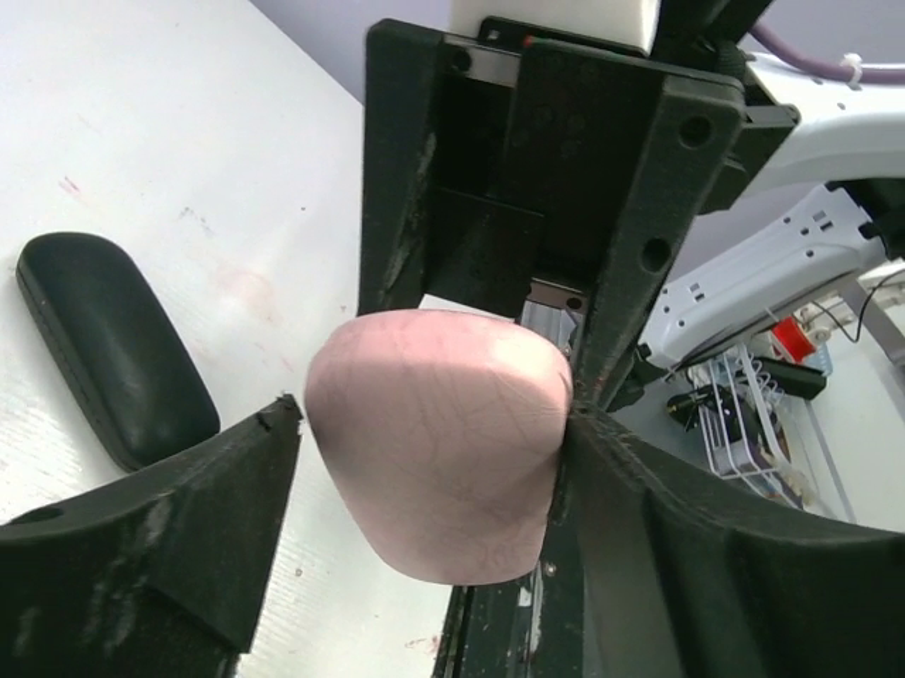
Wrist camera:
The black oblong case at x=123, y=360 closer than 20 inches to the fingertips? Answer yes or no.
Yes
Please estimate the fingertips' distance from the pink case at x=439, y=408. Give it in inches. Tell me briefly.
approx 1.3 inches
